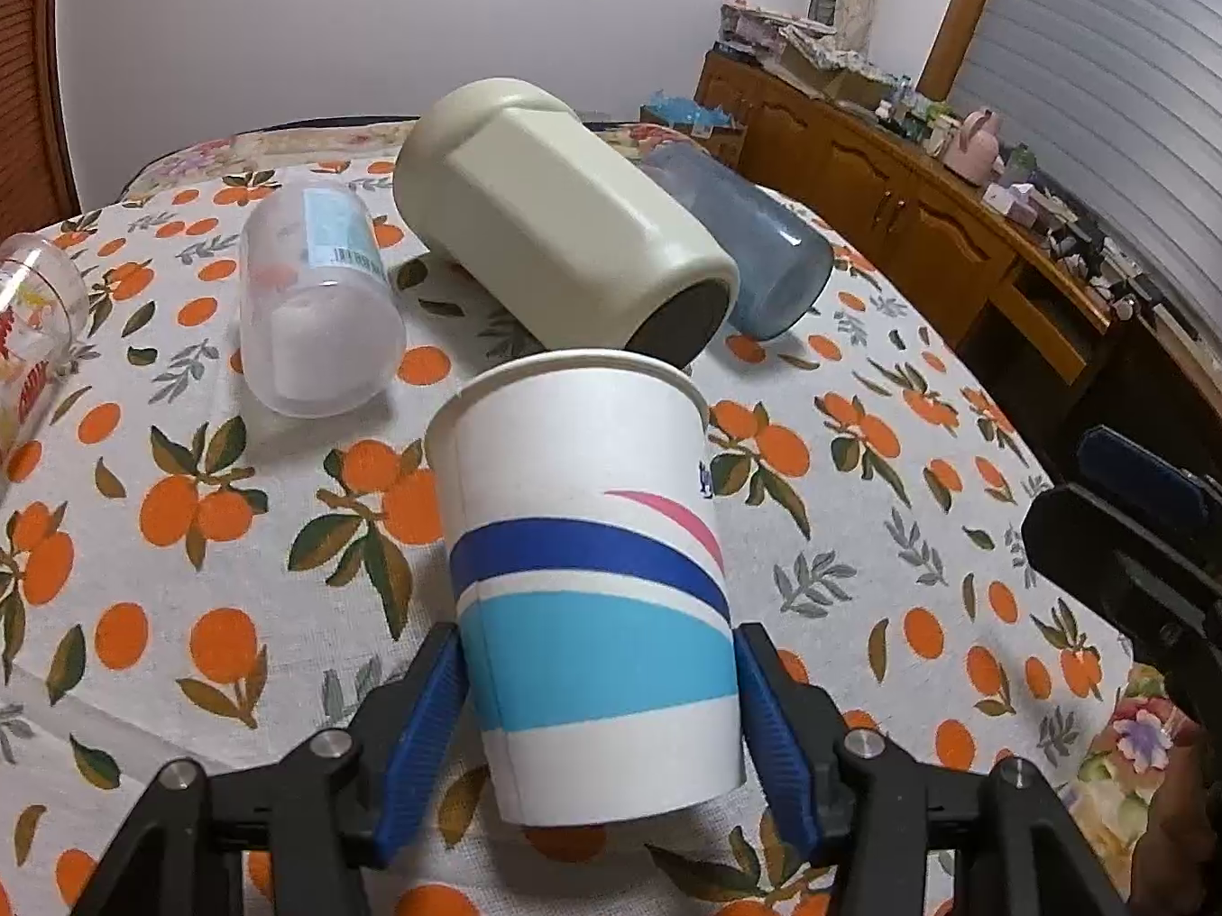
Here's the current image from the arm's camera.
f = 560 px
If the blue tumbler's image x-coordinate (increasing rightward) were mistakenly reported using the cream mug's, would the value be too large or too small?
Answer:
too small
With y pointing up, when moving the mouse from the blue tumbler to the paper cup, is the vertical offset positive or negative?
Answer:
negative
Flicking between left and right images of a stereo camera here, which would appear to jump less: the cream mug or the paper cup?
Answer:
the cream mug
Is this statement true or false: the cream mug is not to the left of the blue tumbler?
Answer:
false
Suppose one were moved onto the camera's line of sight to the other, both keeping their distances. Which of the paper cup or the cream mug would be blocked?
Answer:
the cream mug
